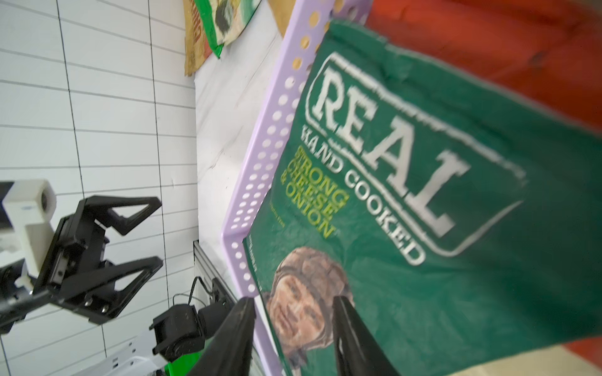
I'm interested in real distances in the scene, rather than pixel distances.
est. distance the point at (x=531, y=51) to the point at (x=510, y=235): 6.6 cm
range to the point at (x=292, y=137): 19.2 cm
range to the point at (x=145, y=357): 38.7 cm
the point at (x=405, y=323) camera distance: 12.9 cm
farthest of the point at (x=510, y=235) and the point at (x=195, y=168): the point at (x=195, y=168)
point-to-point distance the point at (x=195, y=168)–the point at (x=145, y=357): 47.2 cm
